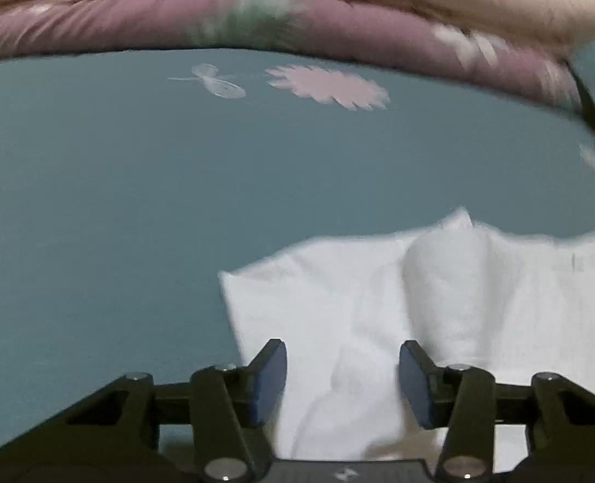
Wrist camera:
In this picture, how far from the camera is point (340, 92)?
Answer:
I'd say 45.2 centimeters.
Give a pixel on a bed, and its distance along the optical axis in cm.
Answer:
(77, 212), 23.1 centimeters
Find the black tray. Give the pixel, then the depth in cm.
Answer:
I can't spot any black tray.
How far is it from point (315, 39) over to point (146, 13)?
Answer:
~25.9 centimeters
